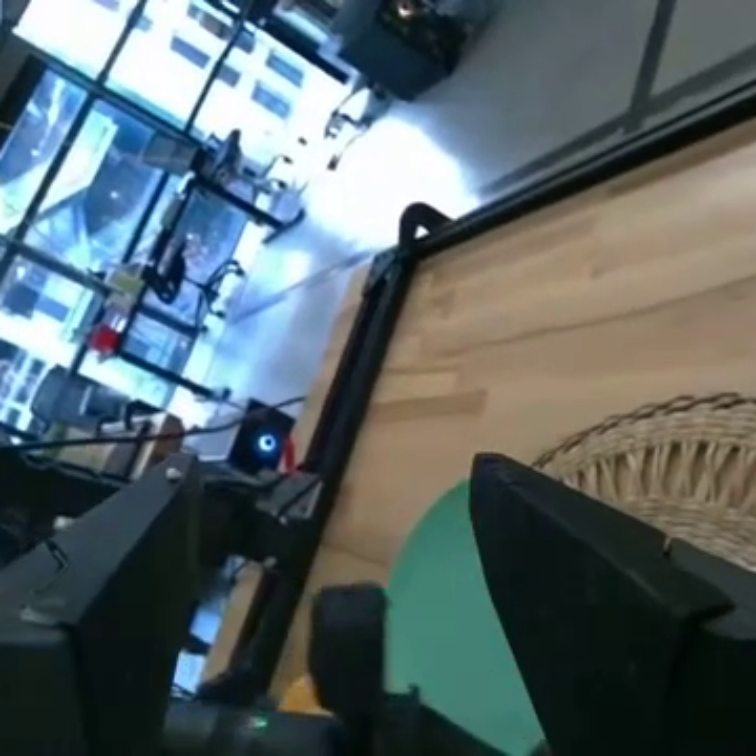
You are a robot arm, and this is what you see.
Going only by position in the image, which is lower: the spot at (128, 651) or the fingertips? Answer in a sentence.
The spot at (128, 651) is lower in the image.
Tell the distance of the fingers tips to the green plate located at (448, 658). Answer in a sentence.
Measured from the fingertips, the green plate located at (448, 658) is 42.2 centimetres away.
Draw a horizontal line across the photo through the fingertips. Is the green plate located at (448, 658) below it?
Yes.
